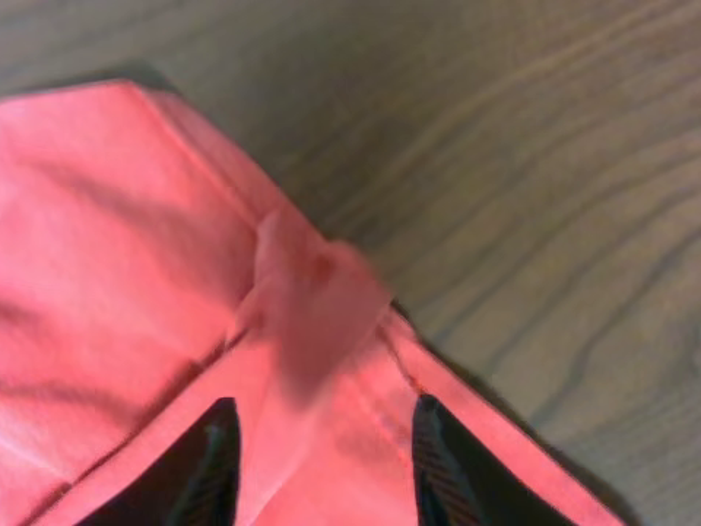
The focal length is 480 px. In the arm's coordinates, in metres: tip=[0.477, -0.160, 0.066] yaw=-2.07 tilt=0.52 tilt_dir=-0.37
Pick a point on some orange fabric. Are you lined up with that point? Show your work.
Orange fabric: at (105, 285)
Where the gripper would land: (338, 381)
Error right in the picture ≈ -0.086 m
Error up in the picture ≈ 0.032 m
Picture right, in the arm's axes = (cos(yaw), sin(yaw)) = (cos(-2.07), sin(-2.07)) = (-0.479, -0.878)
Picture up, in the arm's axes = (-sin(yaw), cos(yaw)) = (0.878, -0.479)
Move = error right × picture right + error up × picture up = -0.086 × (-0.479, -0.878) + 0.032 × (0.878, -0.479) = (0.069, 0.060) m
Goal = tip + move = (0.477, -0.160) + (0.069, 0.060) = (0.546, -0.100) m
Distance to move = √(0.069² + 0.060²) = 0.091 m
Lined up (within 0.02 m)? 0.091 ≥ 0.02, so no
